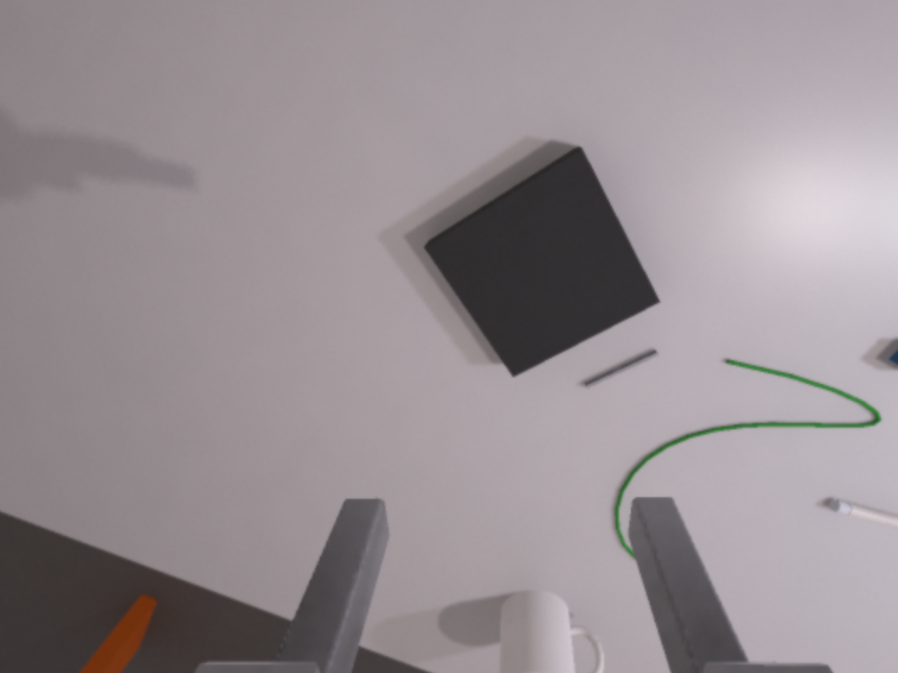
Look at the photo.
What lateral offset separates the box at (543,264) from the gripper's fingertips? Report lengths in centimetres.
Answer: right: 3.3
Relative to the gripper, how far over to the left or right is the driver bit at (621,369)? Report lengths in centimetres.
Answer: right: 11.5
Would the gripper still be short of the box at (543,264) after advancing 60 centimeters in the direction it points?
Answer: No.
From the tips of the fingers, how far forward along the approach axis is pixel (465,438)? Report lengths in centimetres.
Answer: 31.5
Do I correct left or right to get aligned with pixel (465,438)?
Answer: left
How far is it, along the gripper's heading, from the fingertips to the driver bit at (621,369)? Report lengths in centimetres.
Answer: 30.3
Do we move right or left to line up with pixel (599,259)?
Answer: right
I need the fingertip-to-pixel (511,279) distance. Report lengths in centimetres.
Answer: 28.4
